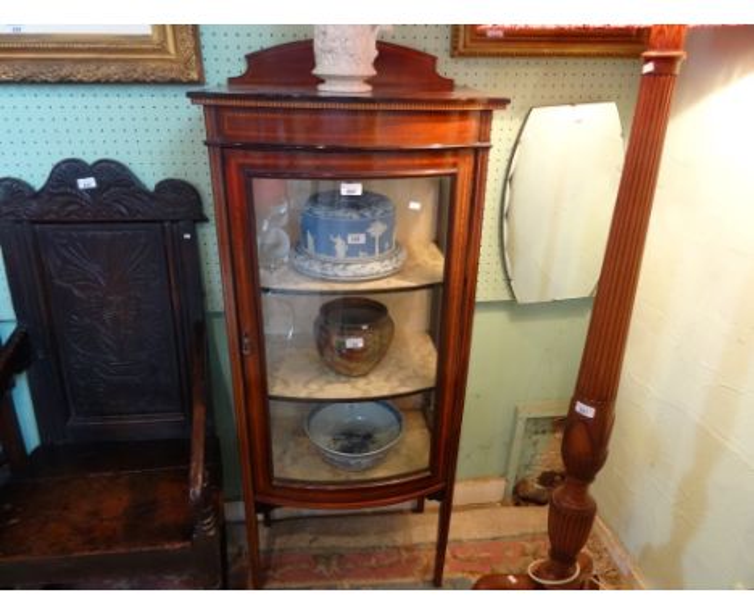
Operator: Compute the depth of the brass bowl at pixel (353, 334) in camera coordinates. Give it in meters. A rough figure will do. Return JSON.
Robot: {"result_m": 1.8}
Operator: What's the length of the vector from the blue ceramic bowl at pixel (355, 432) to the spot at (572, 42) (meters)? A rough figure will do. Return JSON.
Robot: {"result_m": 1.2}
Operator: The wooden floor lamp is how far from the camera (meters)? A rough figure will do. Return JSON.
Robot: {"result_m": 1.6}
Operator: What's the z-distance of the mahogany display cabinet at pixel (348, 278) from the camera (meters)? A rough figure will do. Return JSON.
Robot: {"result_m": 1.7}
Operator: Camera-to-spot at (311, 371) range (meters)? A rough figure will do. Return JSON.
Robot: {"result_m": 1.9}
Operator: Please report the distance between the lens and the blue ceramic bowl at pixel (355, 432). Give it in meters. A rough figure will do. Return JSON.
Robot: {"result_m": 2.0}
